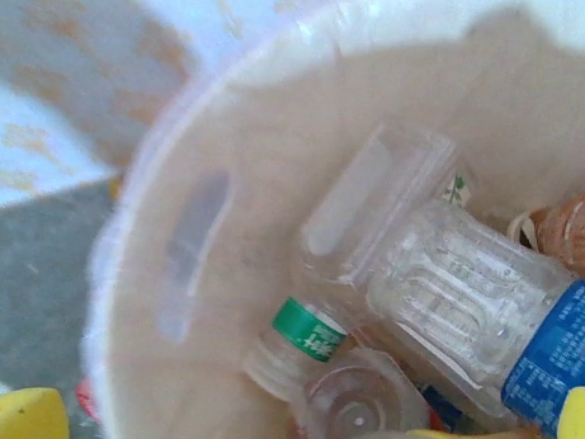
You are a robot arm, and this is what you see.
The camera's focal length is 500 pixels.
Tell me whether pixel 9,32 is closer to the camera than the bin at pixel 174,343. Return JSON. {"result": false}
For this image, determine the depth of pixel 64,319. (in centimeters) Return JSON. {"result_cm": 57.1}
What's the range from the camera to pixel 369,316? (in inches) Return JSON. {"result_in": 10.1}
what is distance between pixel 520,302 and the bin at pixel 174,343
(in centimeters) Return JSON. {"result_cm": 14.7}
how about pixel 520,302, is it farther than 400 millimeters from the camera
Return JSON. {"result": false}
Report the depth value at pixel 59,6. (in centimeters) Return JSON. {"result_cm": 43.7}
